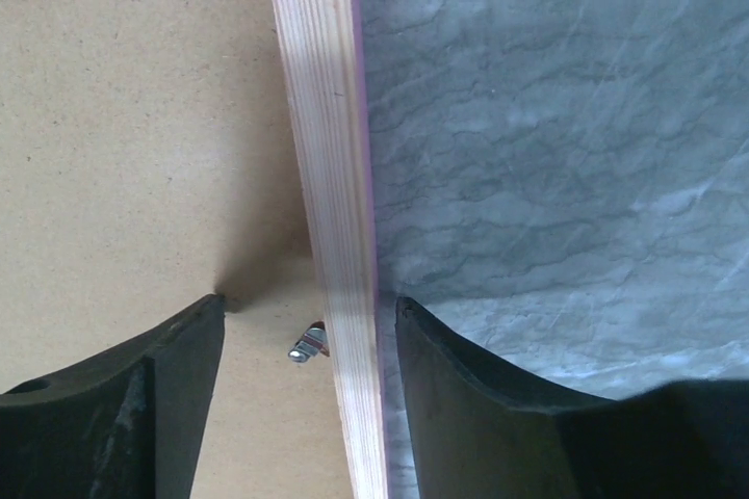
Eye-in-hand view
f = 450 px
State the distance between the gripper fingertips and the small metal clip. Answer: 3.0 cm
